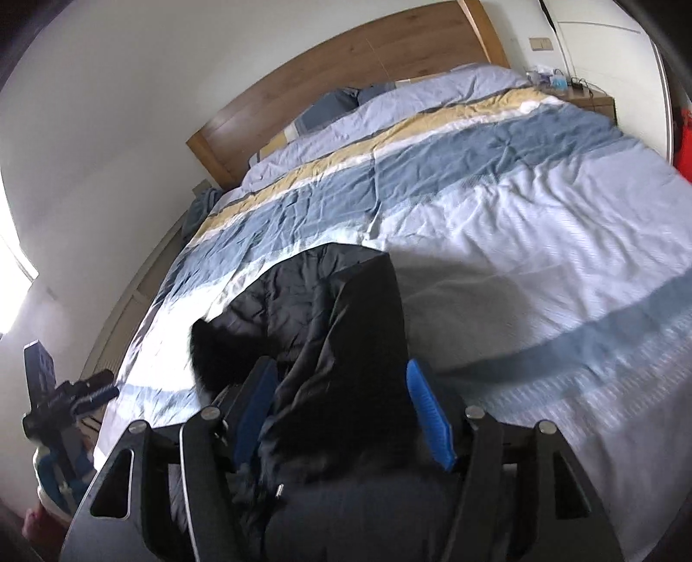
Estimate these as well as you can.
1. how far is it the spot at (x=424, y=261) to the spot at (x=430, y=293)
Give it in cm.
5.9 centimeters.
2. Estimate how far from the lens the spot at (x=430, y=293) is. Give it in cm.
29.9 centimeters.
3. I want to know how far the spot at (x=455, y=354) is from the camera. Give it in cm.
23.7 centimeters.
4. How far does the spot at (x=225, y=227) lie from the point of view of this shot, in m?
0.971 meters.
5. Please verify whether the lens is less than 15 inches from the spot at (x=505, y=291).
Yes.
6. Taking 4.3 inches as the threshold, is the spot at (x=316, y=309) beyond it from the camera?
Yes.
